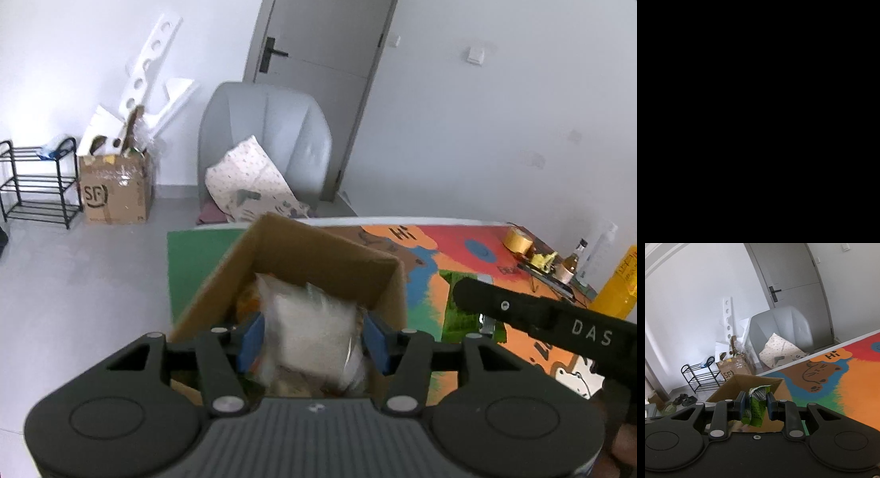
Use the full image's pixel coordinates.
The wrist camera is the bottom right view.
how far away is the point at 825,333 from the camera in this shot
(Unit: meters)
1.987 m
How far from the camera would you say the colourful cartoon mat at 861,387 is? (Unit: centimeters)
28.5 cm
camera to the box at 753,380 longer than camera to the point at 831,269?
no
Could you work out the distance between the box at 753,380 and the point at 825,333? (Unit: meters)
2.015 m
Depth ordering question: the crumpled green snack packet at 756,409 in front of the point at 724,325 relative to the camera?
yes
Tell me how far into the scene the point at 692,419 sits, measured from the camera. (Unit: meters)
0.064 m
